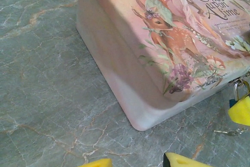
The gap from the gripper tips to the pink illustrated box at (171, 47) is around 8.7 centimeters.
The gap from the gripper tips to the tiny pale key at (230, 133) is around 18.9 centimeters.
